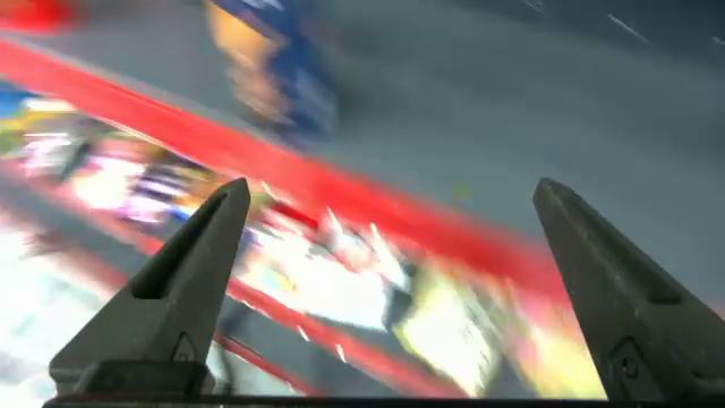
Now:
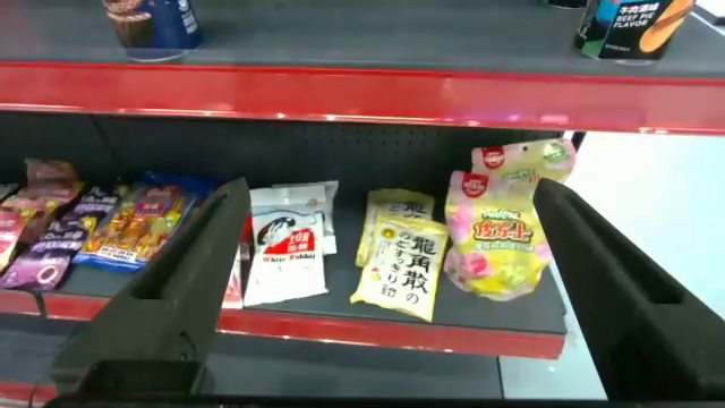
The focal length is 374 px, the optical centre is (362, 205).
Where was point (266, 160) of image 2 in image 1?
hidden
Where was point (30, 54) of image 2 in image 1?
[167, 92]
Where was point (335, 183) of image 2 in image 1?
hidden
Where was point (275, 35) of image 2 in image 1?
[405, 133]
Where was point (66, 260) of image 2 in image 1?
[164, 203]
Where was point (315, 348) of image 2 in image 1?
hidden
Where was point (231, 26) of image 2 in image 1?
[362, 98]
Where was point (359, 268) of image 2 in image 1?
[416, 306]
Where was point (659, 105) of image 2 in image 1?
out of view
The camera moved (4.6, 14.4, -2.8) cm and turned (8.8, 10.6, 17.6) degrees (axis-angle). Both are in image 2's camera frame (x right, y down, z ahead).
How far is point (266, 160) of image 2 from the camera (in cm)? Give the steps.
Match in image 1: hidden, so can't triangulate
Depth ≈ 75.2 cm
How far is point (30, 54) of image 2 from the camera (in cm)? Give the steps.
Match in image 1: (167, 92)
Lens distortion: small
Corrected for the turn = (167, 92) rotated by (-8.8, -10.6, -17.6) degrees = (55, 222)
Shift in y = 222 - 54 = 168 px
Pixels from centre = 222 - 205 = 17 px
Depth = (focal length × move down - pixels from centre × move ahead) / shift = (374 × 14.4 - 17 × (-2.8)) / 168 = (5385.6 - (-47.6)) / 168 = 5433.2 / 168 = 32.3 cm
